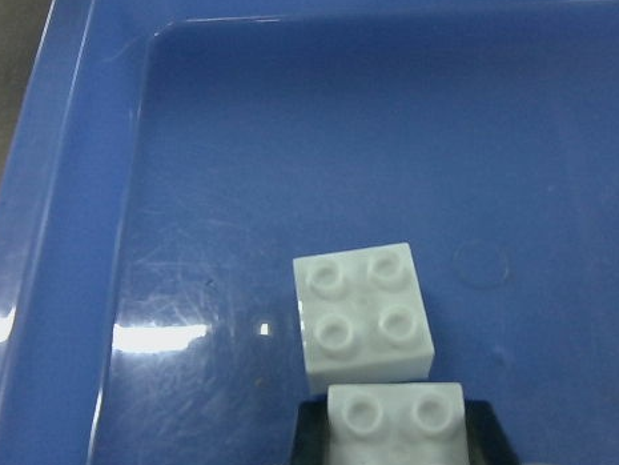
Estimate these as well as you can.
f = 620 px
camera depth of the point at 32,179: 0.176 meters.
the point at 575,168 range from camera: 0.199 meters.
the point at 29,12 z-depth: 0.260 meters.
